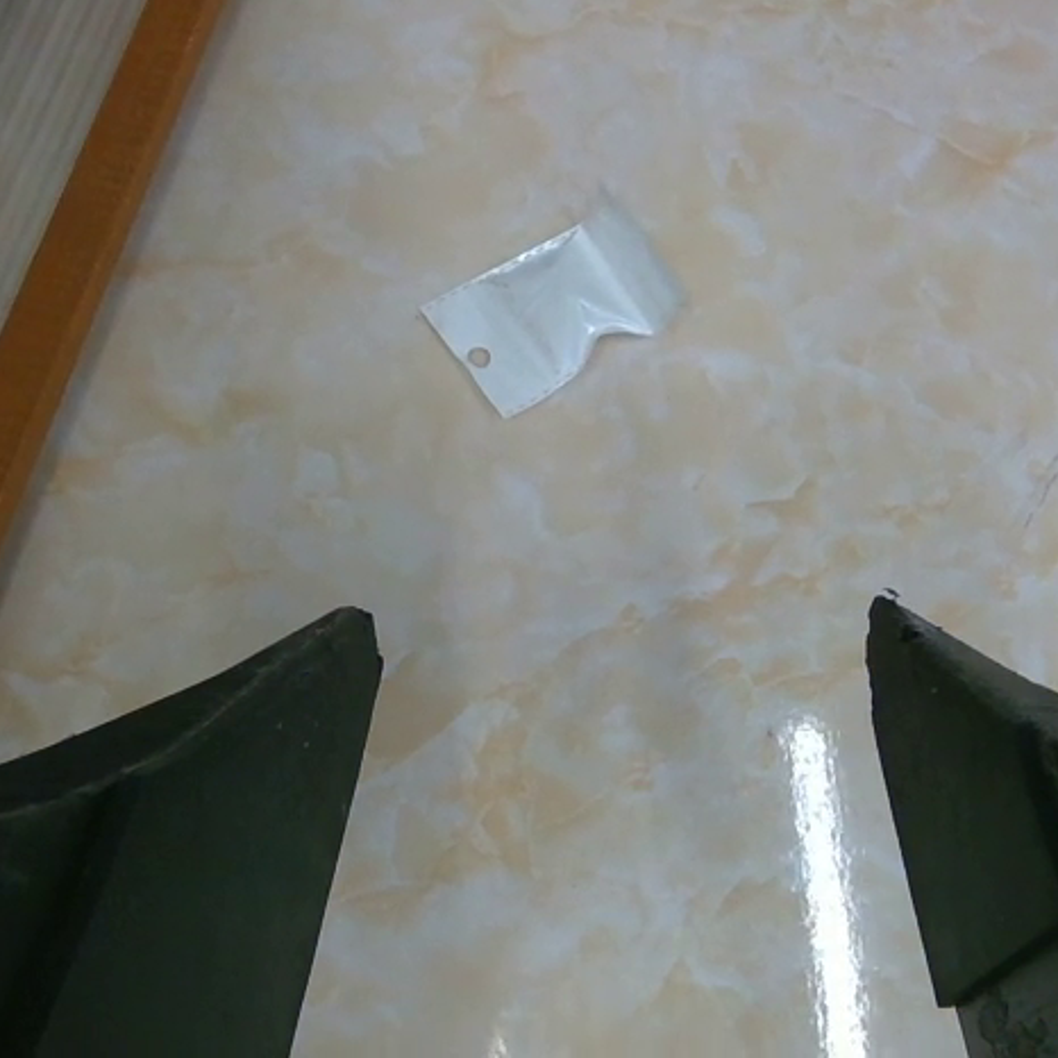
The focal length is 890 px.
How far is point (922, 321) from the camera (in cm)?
34.0
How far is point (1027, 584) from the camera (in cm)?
31.9
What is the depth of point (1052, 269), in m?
0.357
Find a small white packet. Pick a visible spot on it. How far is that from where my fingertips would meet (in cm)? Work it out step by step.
Where the fingertips would meet: pixel (616, 629), depth ≈ 14.9 cm
Small white packet: pixel (521, 325), depth ≈ 30.5 cm
Forward = object depth − fingertip depth = 30.5 − 14.9 = 15.6 cm
Right of the fingertips ≈ -3.2 cm
Down from the fingertips ≈ -8.4 cm
Total distance = √(forward² + right² + down²) = √(15.6² + (-3.2)² + (-8.4)²) = 18.0 cm
